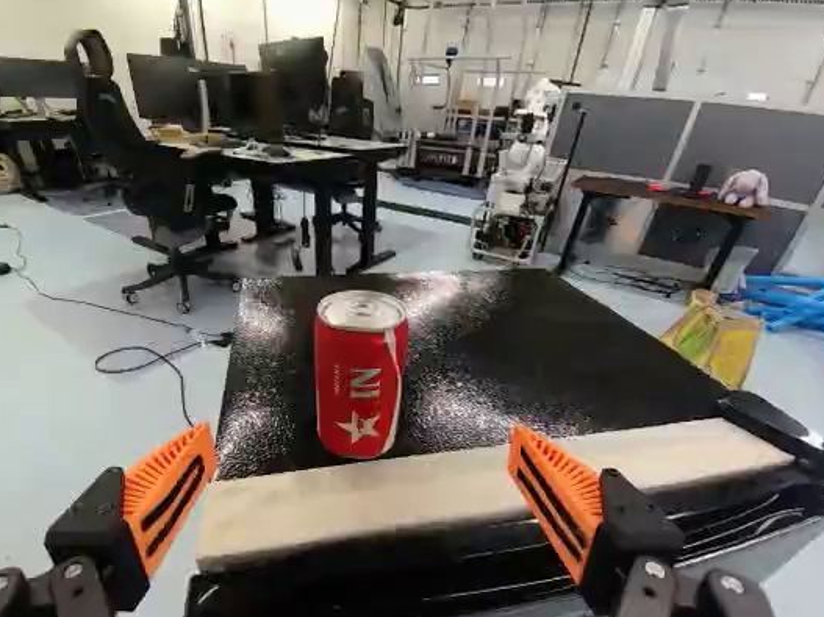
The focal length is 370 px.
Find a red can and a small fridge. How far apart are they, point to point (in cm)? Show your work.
Red can: at (361, 377), depth: about 22.0 cm
Small fridge: at (501, 358), depth: about 38.0 cm
Gap in the image plane: about 14.3 cm
Depth gap = 38.0 - 22.0 = 16.0 cm
Distance = sqrt(gap in the image plane^2 + depth gap^2) = sqrt(14.3^2 + 16.0^2) = 21.5 cm
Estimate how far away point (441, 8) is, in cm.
597.0
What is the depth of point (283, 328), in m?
0.411
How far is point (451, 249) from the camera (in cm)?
316.2
